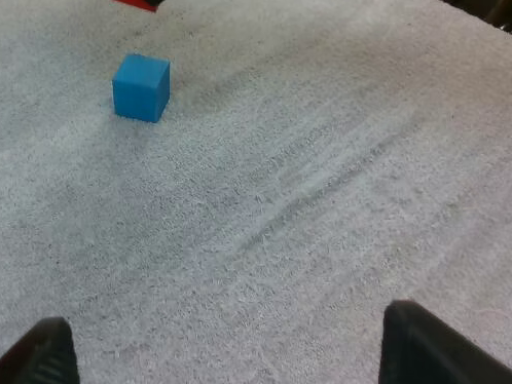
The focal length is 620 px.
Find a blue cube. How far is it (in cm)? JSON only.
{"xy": [140, 82], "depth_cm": 51.7}
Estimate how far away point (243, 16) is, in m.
0.663
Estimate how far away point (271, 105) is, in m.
0.567
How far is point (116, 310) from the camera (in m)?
0.419
